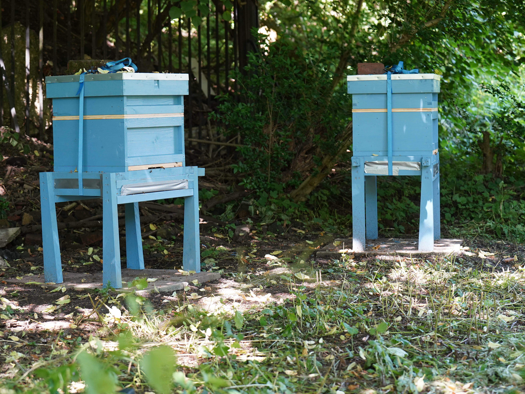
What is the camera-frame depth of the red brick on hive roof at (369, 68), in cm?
509.8
